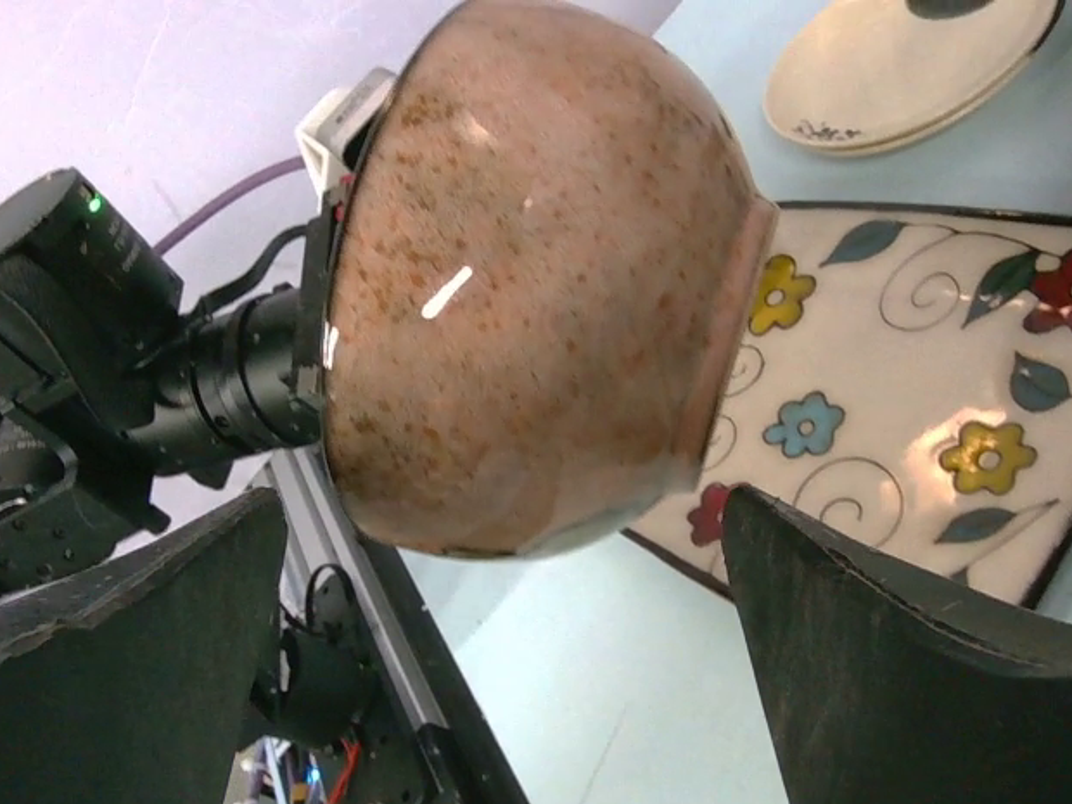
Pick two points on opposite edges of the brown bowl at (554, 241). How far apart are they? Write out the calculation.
Real size ≈ 7.4 cm
Opposite edges: (342, 234), (736, 347)
Size in the image = √((736 - 342)² + (347 - 234)²) = 410 px
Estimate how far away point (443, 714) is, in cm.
44.5
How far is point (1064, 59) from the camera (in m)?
0.37
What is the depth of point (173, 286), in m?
0.27
